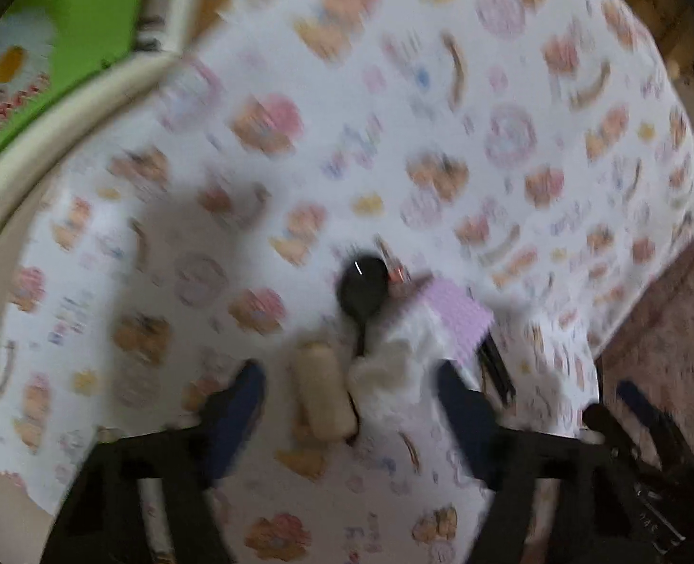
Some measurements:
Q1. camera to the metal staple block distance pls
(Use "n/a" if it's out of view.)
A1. n/a

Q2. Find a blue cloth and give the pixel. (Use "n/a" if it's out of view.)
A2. n/a

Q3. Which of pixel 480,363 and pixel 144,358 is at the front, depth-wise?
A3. Pixel 144,358

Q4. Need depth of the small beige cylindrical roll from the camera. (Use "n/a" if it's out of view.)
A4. 5.6 in

